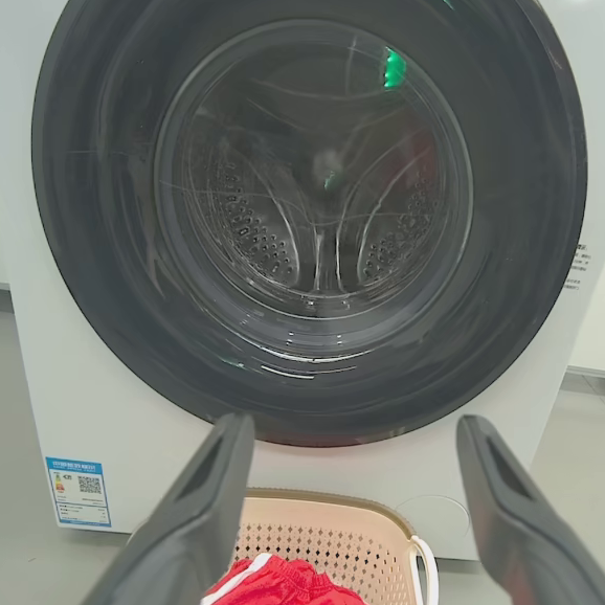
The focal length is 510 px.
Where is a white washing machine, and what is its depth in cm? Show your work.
Location: (314, 159)
Endpoints: (8, 267), (599, 267)
Span in pixels = 599 − 8 = 591 px
True span ≈ 55.6 cm
Distance = focal length × true span / span in pixels = 510 × 55.6 / 591 = 48.0 cm
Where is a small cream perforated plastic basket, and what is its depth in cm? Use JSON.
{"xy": [346, 534], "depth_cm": 56.8}
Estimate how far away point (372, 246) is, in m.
0.491
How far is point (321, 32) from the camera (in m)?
0.391
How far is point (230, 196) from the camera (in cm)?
46.8
